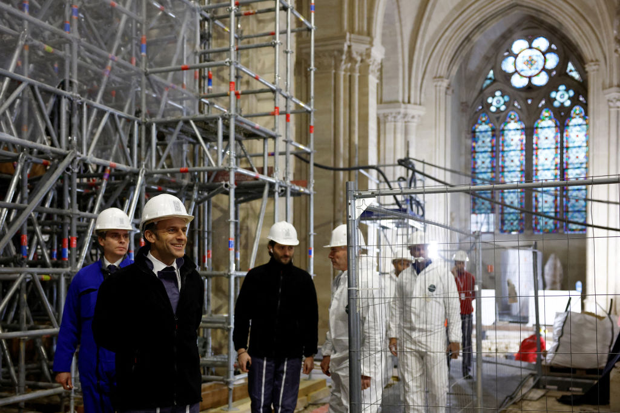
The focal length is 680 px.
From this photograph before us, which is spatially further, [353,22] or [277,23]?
[353,22]

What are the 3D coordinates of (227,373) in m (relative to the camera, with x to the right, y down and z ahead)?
(-0.88, 1.79, 7.30)

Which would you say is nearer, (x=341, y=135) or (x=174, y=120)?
(x=174, y=120)

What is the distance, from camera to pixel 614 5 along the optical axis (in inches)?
818

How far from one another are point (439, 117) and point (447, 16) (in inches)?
135

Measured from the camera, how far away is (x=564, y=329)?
10.6 metres

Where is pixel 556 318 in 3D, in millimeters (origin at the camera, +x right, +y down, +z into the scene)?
(4069, 1862, 11266)

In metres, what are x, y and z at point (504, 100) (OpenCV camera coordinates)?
(8.65, -4.71, 30.27)

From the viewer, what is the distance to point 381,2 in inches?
573

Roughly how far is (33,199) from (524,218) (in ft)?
84.9

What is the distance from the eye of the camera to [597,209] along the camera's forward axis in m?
21.4

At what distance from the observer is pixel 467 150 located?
30.6m

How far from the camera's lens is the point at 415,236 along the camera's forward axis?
7840 millimetres

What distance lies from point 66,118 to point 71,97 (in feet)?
1.16

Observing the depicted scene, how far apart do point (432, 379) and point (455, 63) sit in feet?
64.0

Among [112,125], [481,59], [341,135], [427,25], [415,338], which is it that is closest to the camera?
[415,338]

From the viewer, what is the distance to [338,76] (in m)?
14.4

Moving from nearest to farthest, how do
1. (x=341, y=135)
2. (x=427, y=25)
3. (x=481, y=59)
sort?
(x=341, y=135)
(x=427, y=25)
(x=481, y=59)

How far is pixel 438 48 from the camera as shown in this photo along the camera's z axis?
76.0 ft

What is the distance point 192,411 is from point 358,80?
39.1ft

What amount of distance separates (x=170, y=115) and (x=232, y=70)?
1.38 meters

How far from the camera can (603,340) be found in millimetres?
10195

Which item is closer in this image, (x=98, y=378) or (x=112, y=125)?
(x=98, y=378)
